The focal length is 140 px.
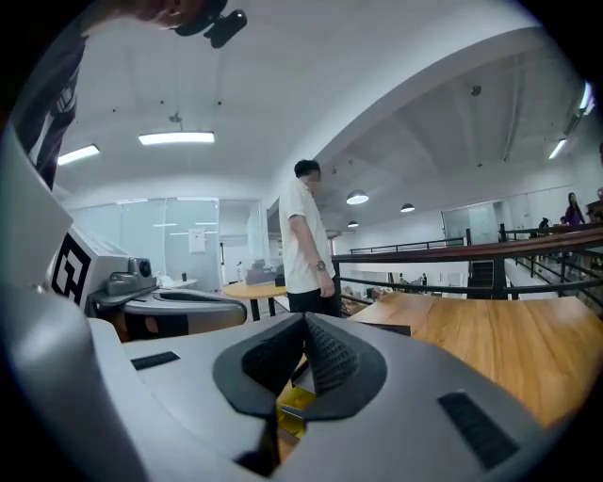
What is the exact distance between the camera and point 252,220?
10.690 feet

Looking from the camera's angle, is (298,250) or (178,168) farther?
(178,168)

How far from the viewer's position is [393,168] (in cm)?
386.8

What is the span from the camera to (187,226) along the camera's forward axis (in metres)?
2.436

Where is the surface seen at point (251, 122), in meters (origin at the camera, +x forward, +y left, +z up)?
(2.159, 1.002, 2.274)

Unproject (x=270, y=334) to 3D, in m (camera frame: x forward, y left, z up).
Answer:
(0.074, 0.019, -0.054)

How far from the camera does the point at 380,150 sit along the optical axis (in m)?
3.104

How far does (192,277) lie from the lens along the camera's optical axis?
2.395m

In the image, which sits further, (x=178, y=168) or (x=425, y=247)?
(x=425, y=247)

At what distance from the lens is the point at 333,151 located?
1.476 metres

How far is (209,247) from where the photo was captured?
2643 mm

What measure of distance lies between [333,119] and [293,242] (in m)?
1.481

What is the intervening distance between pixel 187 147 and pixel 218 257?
236.8 centimetres

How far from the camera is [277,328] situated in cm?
8.3

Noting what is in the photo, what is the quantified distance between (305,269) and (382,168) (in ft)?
15.406

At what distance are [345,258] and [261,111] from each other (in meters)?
2.832

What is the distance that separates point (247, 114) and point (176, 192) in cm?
210.7

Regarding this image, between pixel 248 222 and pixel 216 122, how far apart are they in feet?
7.374

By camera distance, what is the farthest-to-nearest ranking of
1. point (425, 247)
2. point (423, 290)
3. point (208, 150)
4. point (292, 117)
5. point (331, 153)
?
point (425, 247) → point (208, 150) → point (292, 117) → point (331, 153) → point (423, 290)

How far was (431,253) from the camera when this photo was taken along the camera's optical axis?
0.674 m

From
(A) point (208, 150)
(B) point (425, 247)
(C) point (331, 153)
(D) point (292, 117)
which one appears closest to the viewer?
(C) point (331, 153)

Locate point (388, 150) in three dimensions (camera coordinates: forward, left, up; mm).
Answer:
(3071, -2247, 2442)

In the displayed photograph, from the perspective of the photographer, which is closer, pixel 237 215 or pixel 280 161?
pixel 280 161
